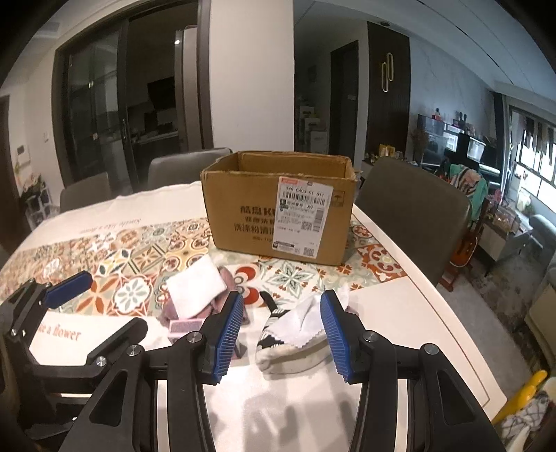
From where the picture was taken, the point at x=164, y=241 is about 416 mm away.
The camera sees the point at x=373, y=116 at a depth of 2095 mm.
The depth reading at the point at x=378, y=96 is 1952 mm.
